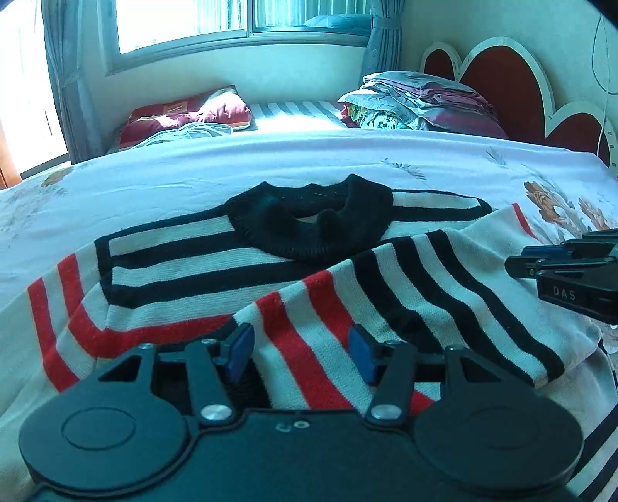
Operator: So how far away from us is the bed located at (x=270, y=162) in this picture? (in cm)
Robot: Somewhere near 32.9 cm.
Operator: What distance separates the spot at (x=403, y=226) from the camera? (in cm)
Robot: Roughly 25.4 cm from the viewpoint.
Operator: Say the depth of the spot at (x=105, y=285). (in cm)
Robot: The camera is 18.5 cm from the spot at (x=105, y=285).
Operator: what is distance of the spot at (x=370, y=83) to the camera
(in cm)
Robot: 116.7 cm or so.
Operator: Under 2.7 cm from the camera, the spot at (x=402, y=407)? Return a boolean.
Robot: false
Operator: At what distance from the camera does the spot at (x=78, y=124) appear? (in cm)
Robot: Roughly 112.3 cm from the viewpoint.
